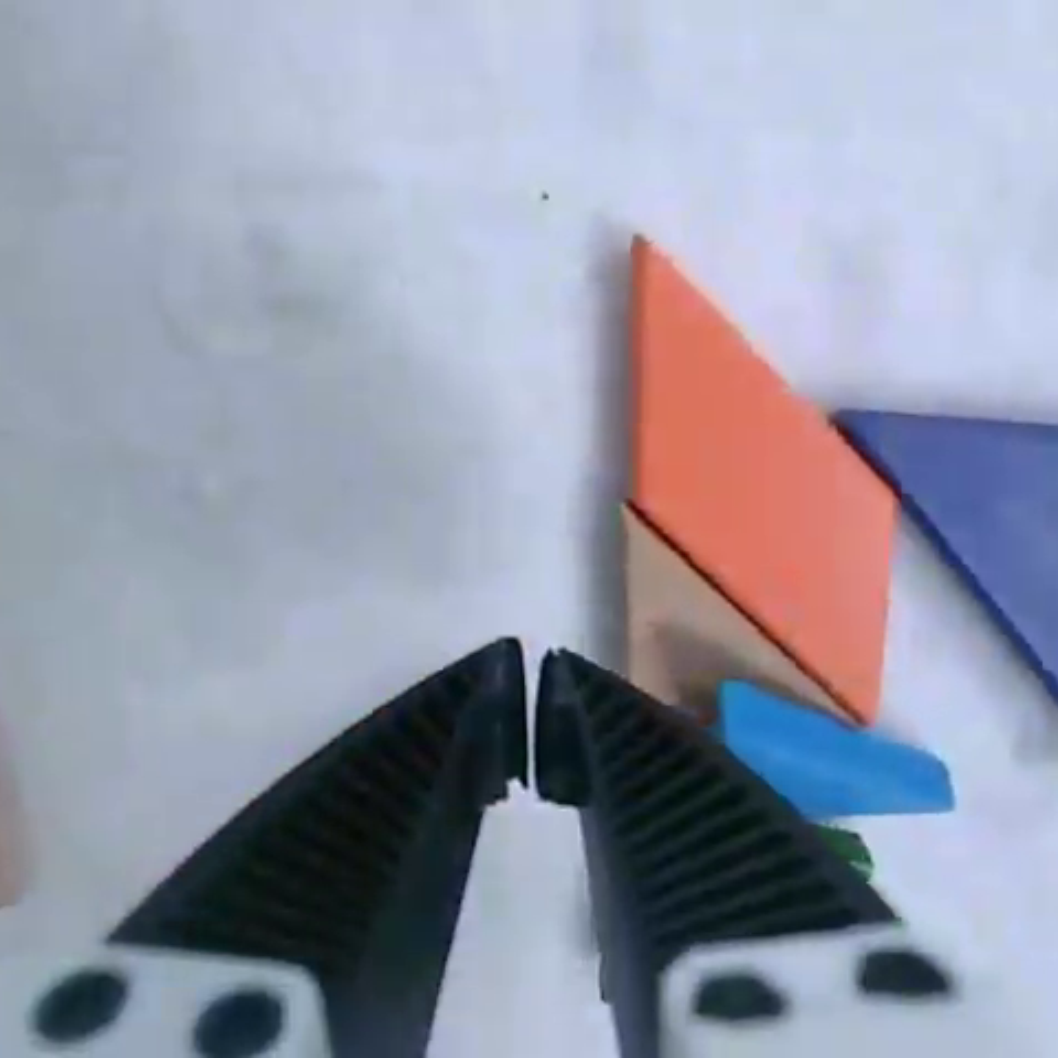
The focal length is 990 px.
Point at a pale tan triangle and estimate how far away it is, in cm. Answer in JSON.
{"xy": [693, 644], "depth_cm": 14.0}
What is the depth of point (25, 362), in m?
0.136
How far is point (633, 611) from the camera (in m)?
0.138
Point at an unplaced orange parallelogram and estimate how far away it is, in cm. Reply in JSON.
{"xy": [757, 490], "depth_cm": 13.0}
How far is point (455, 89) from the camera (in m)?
0.123
